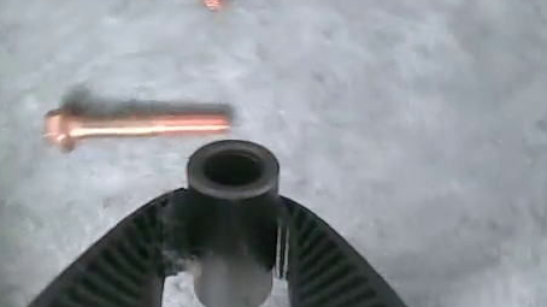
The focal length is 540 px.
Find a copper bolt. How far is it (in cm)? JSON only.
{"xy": [137, 124], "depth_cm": 22.7}
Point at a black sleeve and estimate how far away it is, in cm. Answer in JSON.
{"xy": [230, 175], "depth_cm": 11.0}
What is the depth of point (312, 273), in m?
0.100
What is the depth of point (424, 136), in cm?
23.3
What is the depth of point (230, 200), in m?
0.097
